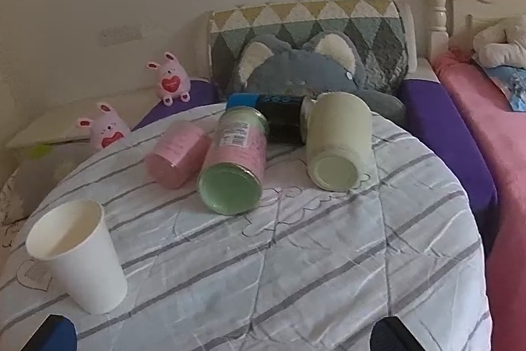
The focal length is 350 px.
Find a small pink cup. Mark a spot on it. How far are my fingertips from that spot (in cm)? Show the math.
Where the fingertips would meet: pixel (223, 317), depth ~ 12.9 cm
Small pink cup: pixel (175, 159), depth ~ 40.5 cm
Forward = object depth - fingertip depth = 40.5 - 12.9 = 27.6 cm
Right of the fingertips ~ -5.4 cm
Down from the fingertips ~ -10.7 cm
Total distance = sqrt(forward**2 + right**2 + down**2) = sqrt(27.6**2 + (-5.4)**2 + (-10.7)**2) = 30.1 cm
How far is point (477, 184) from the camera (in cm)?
53.4
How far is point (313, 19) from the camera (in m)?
0.984
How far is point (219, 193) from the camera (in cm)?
36.3
